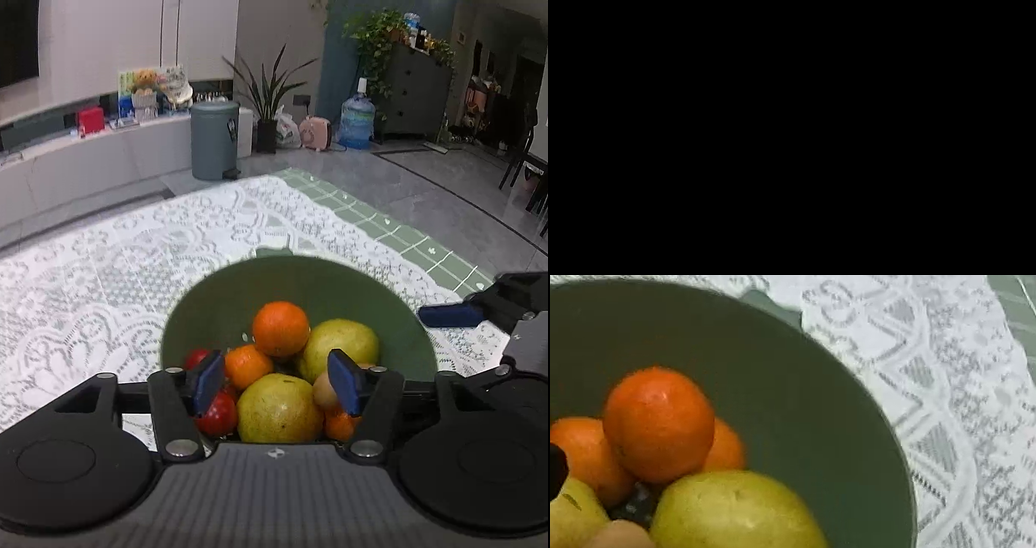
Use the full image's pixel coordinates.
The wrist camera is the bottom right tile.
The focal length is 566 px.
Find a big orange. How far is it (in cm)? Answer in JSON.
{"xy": [658, 426], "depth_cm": 20.2}
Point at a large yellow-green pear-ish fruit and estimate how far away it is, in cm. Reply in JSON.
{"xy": [741, 546], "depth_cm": 19.0}
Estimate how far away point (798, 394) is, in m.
0.245
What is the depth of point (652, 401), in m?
0.203
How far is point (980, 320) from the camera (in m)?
0.456
